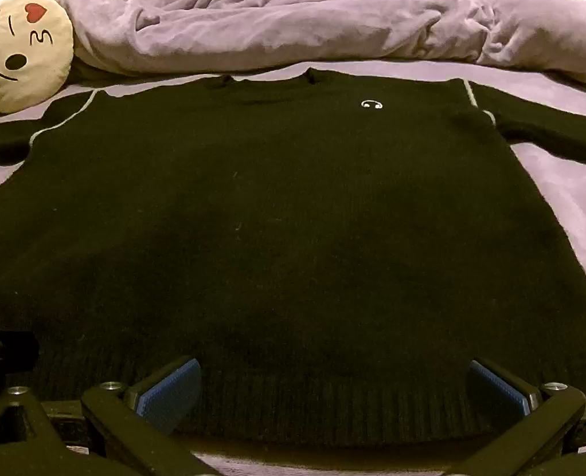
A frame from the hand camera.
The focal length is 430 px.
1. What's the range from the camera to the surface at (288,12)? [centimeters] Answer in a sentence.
The range from the camera to the surface at (288,12) is 77.1 cm.
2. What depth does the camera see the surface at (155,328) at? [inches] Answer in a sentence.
Looking through the camera, the surface at (155,328) is about 9.5 in away.
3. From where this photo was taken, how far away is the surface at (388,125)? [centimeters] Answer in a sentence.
In camera coordinates, the surface at (388,125) has a depth of 47.1 cm.
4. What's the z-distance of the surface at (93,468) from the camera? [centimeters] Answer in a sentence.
The surface at (93,468) has a depth from the camera of 5.6 cm.
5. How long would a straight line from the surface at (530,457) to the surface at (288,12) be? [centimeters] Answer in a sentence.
The distance of the surface at (530,457) from the surface at (288,12) is about 86.5 cm.
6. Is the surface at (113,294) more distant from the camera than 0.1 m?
yes
